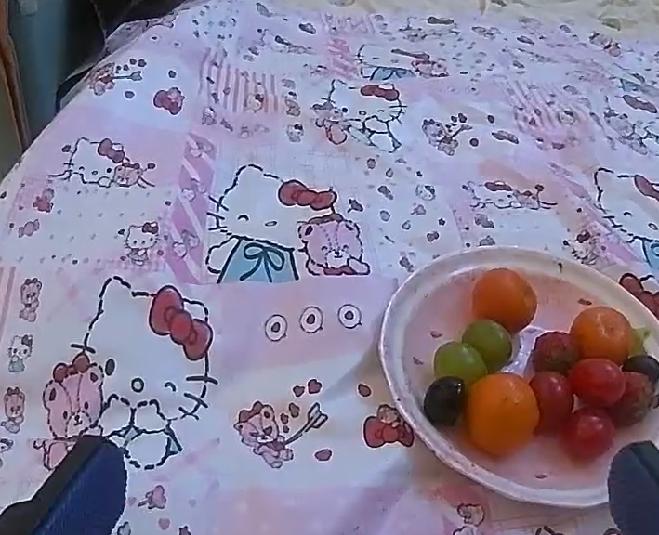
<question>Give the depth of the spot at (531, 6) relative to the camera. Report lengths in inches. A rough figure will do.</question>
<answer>38 in from the camera.</answer>
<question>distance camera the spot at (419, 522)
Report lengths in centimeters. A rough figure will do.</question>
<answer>Approximately 26 cm.</answer>
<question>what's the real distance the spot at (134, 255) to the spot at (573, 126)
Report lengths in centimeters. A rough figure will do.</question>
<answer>The distance is about 45 cm.</answer>
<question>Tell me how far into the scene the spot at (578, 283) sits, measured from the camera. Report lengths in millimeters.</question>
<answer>Roughly 378 mm.</answer>
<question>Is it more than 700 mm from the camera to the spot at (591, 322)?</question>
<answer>Nope.</answer>
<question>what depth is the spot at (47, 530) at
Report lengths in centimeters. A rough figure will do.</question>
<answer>Depth: 8 cm.</answer>
